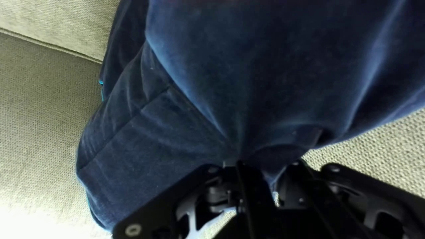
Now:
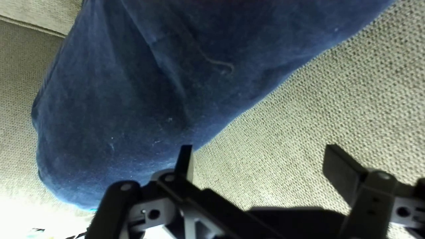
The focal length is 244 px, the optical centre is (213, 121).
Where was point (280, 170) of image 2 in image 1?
hidden
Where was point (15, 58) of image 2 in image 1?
[41, 78]
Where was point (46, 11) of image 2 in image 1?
[74, 34]
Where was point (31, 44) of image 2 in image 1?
[56, 65]
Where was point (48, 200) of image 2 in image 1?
[64, 221]
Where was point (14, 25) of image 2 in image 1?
[42, 46]
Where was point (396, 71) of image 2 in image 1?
out of view
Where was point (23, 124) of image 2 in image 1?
[46, 143]
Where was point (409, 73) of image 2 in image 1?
out of view
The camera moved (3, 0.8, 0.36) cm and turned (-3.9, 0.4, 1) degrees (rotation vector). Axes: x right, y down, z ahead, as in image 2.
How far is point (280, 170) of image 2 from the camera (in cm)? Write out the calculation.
In image 1: hidden, so can't triangulate
Estimated depth ≈ 26.2 cm
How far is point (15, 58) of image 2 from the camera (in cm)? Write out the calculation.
In image 1: (41, 78)
Lens distortion: small
Without the rotation = (41, 78) rotated by (3.9, -0.4, -1) degrees = (35, 63)
Shift in x = 35 - 15 = 20 px
Pixels from centre = 35 - 213 = -178 px
Depth = (focal length * move right - pixels from centre * move ahead) / shift = (244 * 3 - (-178) * 0.36) / 20 = (732 - (-64.08)) / 20 = 796.08 / 20 = 39.8 cm
